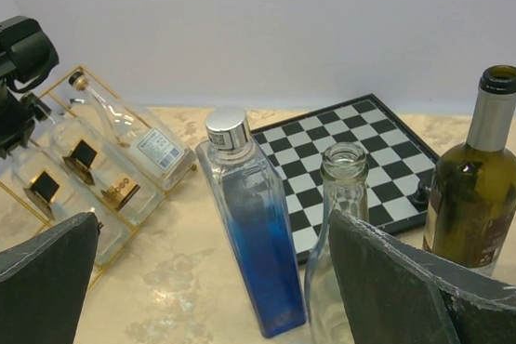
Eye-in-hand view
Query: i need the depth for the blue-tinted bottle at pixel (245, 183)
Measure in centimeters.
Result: 33.1 cm.
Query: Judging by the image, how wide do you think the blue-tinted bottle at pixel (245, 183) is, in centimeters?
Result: 5.7 cm.
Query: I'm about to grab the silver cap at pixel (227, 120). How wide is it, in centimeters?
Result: 3.3 cm.
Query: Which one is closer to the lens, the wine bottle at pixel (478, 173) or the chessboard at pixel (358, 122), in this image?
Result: The wine bottle.
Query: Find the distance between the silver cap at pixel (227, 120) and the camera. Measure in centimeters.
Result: 31.9 cm.
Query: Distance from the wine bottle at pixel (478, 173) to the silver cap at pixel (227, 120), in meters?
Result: 0.230 m.
